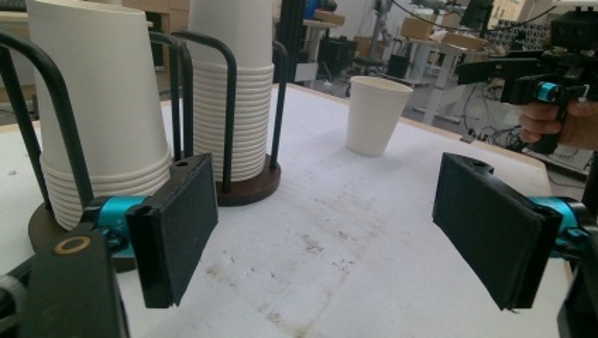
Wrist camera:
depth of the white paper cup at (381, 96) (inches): 14.1
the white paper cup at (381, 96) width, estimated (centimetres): 6.2
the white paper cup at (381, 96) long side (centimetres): 10.3
